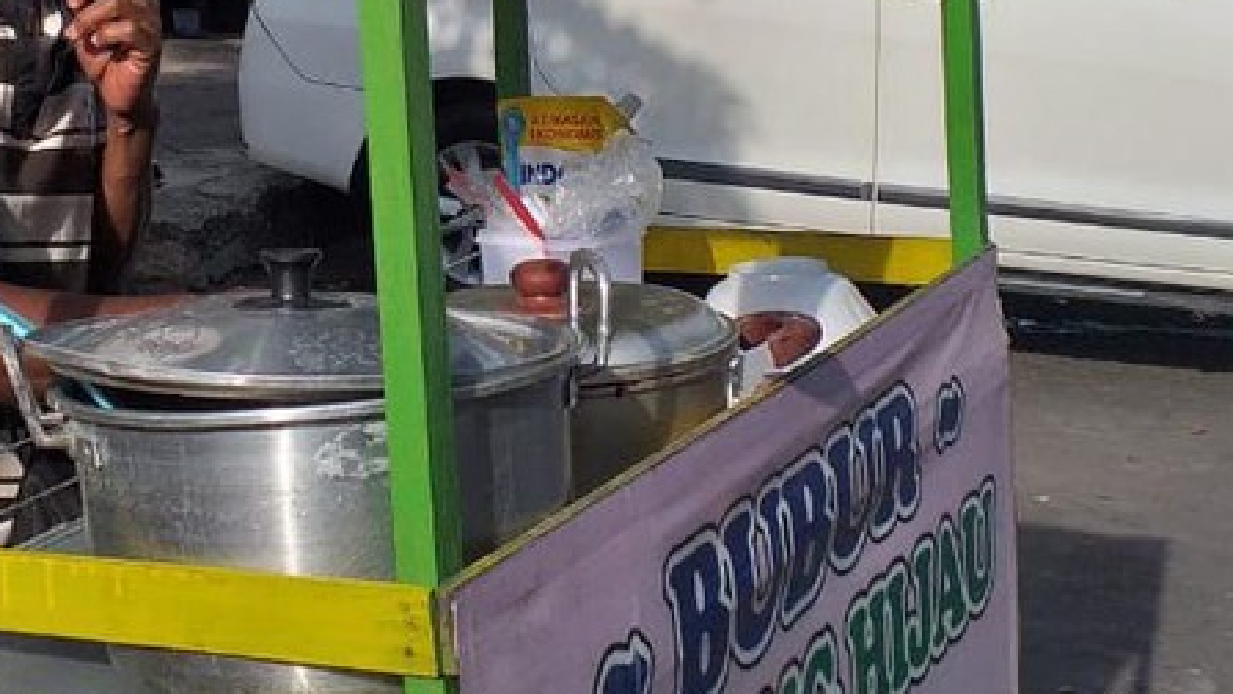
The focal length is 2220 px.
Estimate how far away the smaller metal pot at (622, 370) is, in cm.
214.5
